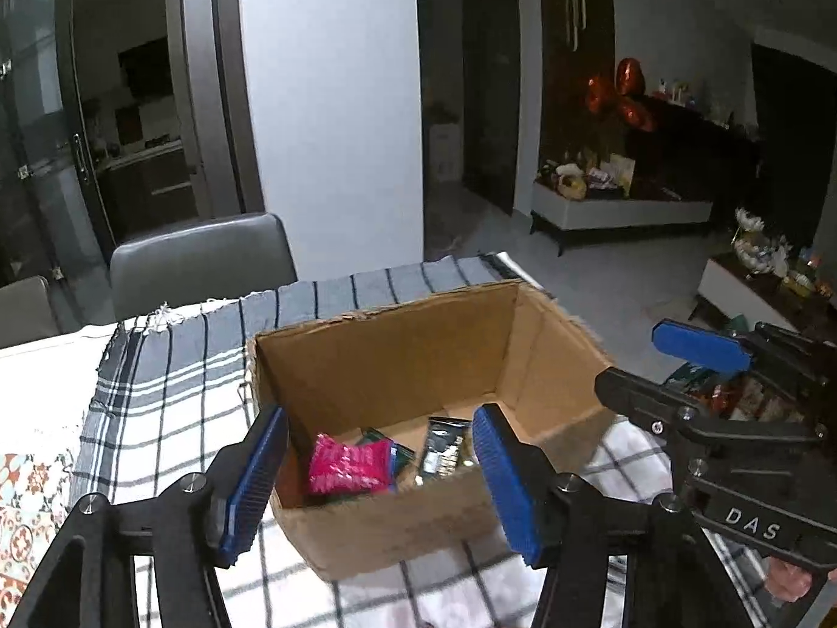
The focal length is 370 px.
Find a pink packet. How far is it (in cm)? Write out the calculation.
Position in the image: (347, 464)
Edges: (310, 463), (392, 469)
Apparent size = √((392 - 310)² + (469 - 463)²) = 82 px
True size ≈ 6.8 cm
Distance from the camera = focal length × true size / apparent size = 370 × 6.8 / 82 = 30.7 cm
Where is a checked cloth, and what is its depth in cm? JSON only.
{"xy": [170, 387], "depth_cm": 42.9}
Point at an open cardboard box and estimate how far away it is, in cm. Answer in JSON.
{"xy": [415, 351], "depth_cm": 31.6}
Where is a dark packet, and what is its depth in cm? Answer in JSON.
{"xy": [443, 447], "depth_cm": 31.5}
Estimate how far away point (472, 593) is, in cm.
22.8
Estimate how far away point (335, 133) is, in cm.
116.7
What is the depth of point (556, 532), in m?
0.063
